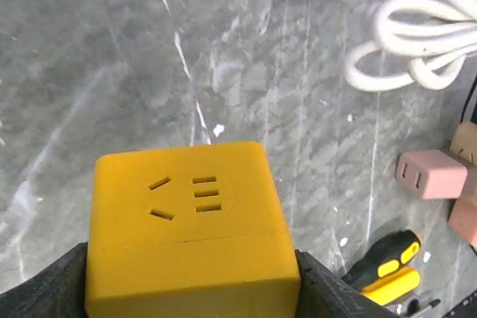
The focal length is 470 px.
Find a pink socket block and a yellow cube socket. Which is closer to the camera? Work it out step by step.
Pink socket block: pixel (431, 173), depth ≈ 34.2 cm
Yellow cube socket: pixel (191, 270), depth ≈ 12.6 cm
Compare the depths: 12.6 < 34.2
Closer to the camera: yellow cube socket
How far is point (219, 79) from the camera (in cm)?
28.9
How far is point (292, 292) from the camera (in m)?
0.13
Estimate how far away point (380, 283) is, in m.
0.37
